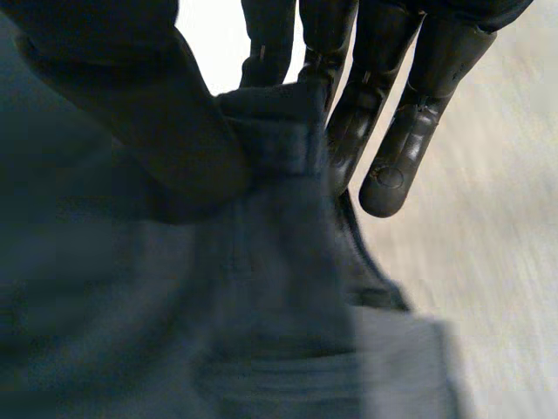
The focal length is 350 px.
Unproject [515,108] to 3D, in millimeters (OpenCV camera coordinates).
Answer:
(411, -168, 583)

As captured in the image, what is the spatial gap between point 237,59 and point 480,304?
1.802 feet

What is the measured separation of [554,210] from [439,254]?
179 millimetres

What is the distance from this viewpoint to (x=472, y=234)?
0.577m

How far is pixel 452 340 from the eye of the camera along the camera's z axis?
560 millimetres

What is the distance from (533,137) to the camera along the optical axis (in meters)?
0.563

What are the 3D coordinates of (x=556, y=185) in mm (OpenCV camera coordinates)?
(441, -33, 535)

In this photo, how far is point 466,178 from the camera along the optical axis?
0.599 metres

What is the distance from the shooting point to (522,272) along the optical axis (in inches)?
21.00

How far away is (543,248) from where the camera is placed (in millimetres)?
527

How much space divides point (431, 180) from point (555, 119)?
208mm

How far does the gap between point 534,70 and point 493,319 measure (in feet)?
1.393

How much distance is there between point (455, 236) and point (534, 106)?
0.253 metres

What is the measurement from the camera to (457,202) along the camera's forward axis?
59.9 centimetres

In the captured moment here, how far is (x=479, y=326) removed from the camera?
0.546 m

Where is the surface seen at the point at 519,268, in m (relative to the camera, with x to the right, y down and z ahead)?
(0.384, 0.097, 0.537)

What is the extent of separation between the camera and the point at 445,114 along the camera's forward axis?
0.637 meters

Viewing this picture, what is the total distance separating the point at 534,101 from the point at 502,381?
1.490ft

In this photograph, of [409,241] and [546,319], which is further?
[409,241]
